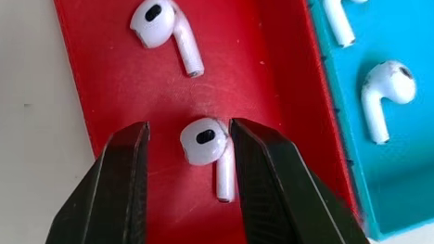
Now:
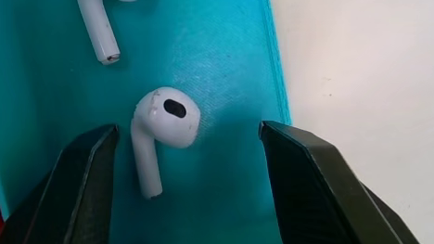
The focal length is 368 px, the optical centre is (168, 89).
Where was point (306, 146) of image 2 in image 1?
on the gripper
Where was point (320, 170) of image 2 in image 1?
on the gripper
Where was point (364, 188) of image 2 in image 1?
on the gripper
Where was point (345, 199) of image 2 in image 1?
on the gripper
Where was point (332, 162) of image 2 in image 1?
on the gripper
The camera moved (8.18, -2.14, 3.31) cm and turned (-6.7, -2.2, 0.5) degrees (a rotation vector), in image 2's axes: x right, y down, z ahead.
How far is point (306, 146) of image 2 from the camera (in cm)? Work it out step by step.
In image 1: it moves with the camera, so can't triangulate
Depth ≈ 7.5 cm
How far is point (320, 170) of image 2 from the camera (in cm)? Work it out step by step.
In image 1: it moves with the camera, so can't triangulate
Depth ≈ 6.9 cm
